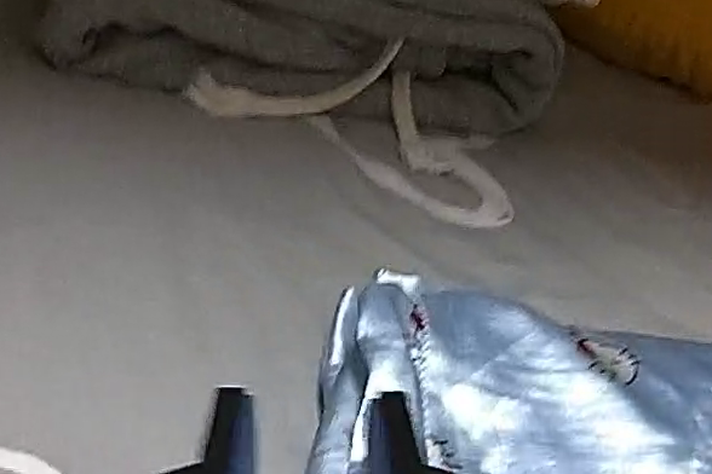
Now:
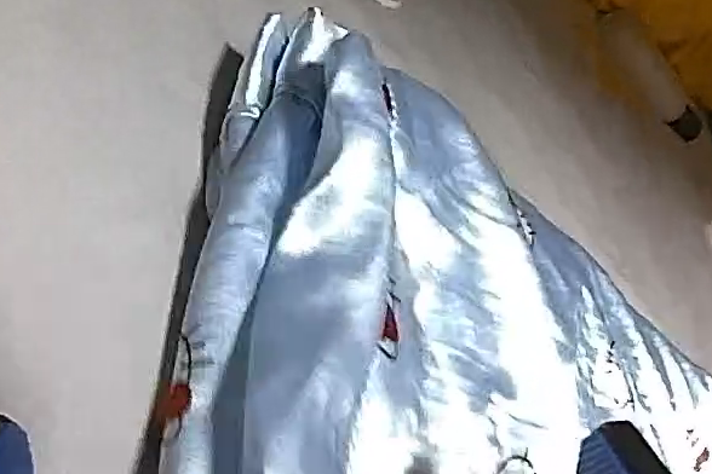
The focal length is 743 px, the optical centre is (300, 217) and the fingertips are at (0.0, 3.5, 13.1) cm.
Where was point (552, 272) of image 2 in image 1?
[660, 388]
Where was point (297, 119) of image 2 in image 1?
[358, 362]
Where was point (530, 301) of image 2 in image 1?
[626, 424]
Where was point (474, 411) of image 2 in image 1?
out of view
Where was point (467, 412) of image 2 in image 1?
out of view
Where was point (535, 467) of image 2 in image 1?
out of view
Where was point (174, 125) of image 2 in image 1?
[295, 398]
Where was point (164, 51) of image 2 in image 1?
[279, 347]
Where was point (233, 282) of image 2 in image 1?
out of view
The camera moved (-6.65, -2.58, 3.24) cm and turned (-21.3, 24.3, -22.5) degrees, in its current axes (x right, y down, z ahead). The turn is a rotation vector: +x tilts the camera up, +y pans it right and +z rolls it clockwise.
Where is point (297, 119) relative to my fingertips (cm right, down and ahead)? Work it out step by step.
In image 1: (358, 362)
Lens distortion: small
Without the rotation = (358, 362) rotated by (21.3, -24.3, 22.5) degrees = (29, 32)
Parallax in x = 29 - 297 = -268 px
Pixels from centre = 29 - 300 = -271 px
Depth = (focal length × move right - pixels from centre × move ahead) / parallax = (743 × (-6.65) - (-271) × 3.24) / (-268) = (-4940.95 - (-878.04)) / (-268) = -4062.91 / (-268) = 15.2 cm
Right of the camera = (x - centre x) × depth / focal length = (297 - 300) × 15.2 / 743 = -0.1 cm
Down from the camera = (y - centre y) × depth / focal length = (119 - 217) × 15.2 / 743 = -2.0 cm
Offset = (right, down, depth) - fingertips = (-0.1, -2.0, 15.2) - (0.0, 3.5, 13.1) = (-0.1, -5.5, 2.1) cm
Would the fingertips close on that exact spot? no
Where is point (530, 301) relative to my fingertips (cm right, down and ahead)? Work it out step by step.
In image 1: (626, 424)
Lens distortion: significant, but it mostly cancels in the depth
Without the rotation = (626, 424) rotated by (21.3, -24.3, 22.5) degrees = (250, 179)
Parallax in x = 250 - 530 = -280 px
Pixels from centre = 250 - 300 = -50 px
Depth = (focal length × move right - pixels from centre × move ahead) / parallax = (743 × (-6.65) - (-50) × 3.24) / (-280) = (-4940.95 - (-162)) / (-280) = -4778.95 / (-280) = 17.1 cm
Right of the camera ≈ 5.5 cm
Down from the camera ≈ 2.0 cm
Offset = (right, down, depth) - fingertips = (5.5, 2.0, 17.1) - (0.0, 3.5, 13.1) = (5.5, -1.5, 4.0) cm
Would the fingertips close on that exact spot? no
